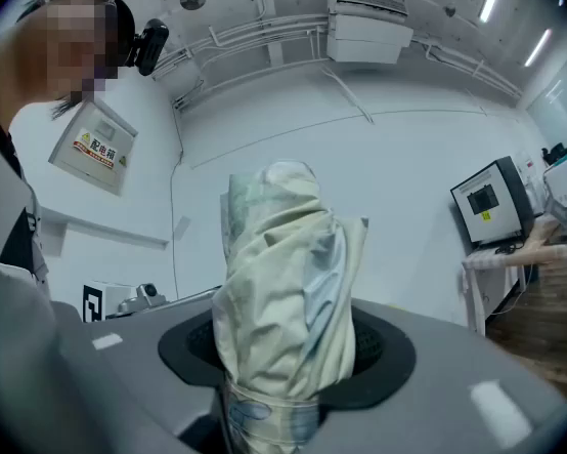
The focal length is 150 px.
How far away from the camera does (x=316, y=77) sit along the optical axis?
1.292 meters

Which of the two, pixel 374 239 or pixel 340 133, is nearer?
pixel 374 239

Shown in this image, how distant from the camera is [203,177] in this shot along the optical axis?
1161mm

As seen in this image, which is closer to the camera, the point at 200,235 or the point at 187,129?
the point at 200,235

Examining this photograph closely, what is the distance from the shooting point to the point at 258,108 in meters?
1.258

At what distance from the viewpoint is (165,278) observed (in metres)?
0.864

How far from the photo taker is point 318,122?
3.720 feet

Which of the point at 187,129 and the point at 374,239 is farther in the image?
the point at 187,129

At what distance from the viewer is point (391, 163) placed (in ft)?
3.162

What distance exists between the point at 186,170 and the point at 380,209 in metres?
1.528

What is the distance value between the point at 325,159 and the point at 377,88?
4.274ft

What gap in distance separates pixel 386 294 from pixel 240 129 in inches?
66.90

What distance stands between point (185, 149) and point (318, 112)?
1.323 m

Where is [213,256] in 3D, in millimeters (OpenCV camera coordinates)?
(-480, 206, 995)

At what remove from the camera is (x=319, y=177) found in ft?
3.337

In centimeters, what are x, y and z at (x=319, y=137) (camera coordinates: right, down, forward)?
(29.0, -70.9, 109.7)

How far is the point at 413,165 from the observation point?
933 mm
